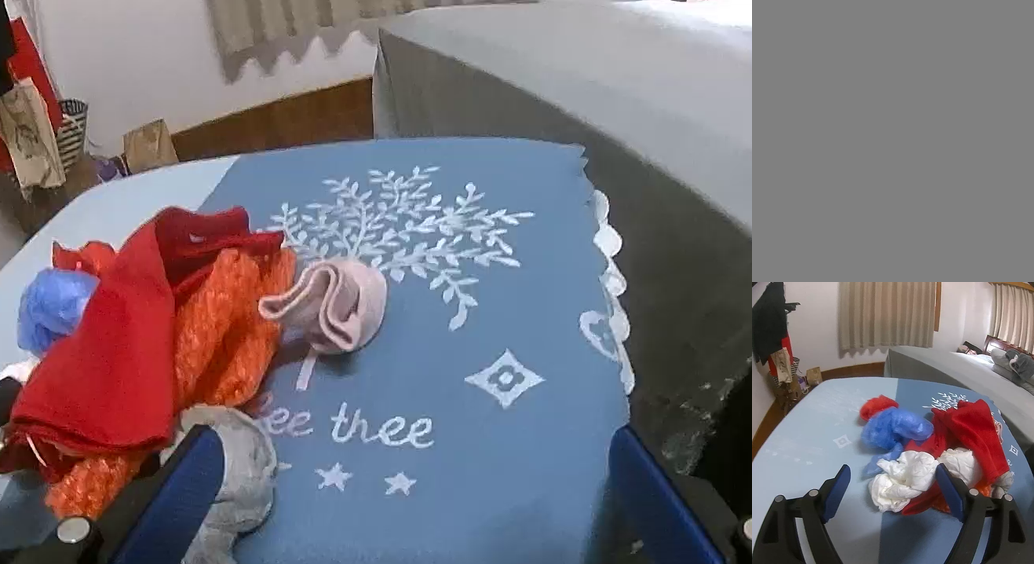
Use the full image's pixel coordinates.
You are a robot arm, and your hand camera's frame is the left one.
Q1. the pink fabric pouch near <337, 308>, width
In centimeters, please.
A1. 4.2 cm.

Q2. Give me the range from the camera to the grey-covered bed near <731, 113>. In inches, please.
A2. 21.2 in.

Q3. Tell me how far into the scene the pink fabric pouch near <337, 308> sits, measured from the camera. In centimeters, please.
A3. 20.6 cm.

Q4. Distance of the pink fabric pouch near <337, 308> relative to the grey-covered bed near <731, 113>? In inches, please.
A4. 25.1 in.

